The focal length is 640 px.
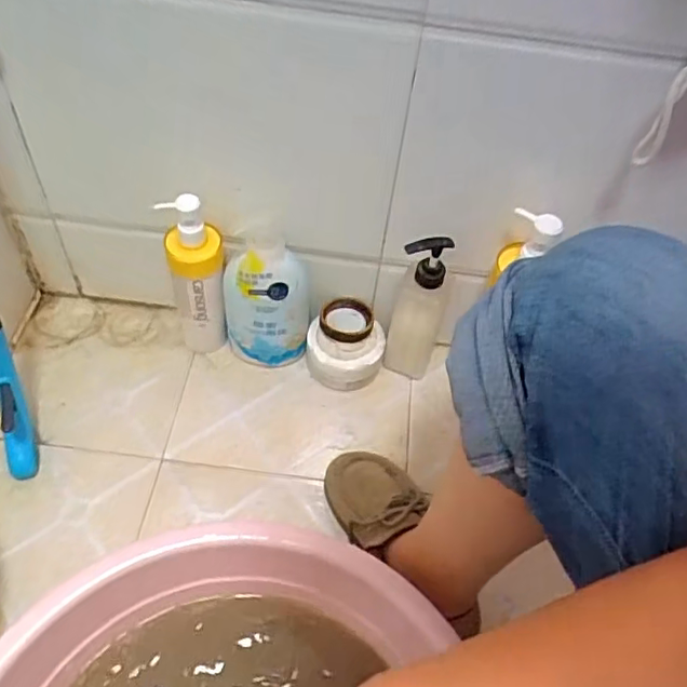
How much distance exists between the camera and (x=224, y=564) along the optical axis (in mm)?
571

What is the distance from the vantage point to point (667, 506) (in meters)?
0.35

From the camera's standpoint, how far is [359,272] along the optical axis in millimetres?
890

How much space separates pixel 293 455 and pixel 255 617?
0.857 feet

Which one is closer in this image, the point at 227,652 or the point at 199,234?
the point at 227,652

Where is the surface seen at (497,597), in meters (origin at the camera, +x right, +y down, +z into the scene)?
(0.176, 0.291, 0.733)

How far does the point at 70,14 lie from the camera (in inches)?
24.19

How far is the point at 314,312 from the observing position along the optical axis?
2.992ft

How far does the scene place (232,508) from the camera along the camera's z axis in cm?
78.2

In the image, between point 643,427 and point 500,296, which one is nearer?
point 643,427

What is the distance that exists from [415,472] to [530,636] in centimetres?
52.1

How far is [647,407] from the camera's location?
13.80 inches

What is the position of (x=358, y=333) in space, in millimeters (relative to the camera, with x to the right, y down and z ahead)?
(20, -14, 870)

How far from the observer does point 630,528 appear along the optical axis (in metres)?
0.36

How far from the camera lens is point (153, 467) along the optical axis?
79.6 centimetres

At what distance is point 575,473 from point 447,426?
513 millimetres

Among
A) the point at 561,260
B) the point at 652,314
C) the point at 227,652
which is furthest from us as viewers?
the point at 227,652

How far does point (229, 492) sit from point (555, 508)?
493 mm

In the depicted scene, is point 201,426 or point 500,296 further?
point 201,426

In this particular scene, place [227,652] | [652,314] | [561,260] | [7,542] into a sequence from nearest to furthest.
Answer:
[652,314]
[561,260]
[227,652]
[7,542]

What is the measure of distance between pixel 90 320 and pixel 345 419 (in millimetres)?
405

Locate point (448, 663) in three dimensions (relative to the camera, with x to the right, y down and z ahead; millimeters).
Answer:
(51, 155, 312)

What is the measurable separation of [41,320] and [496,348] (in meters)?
0.76
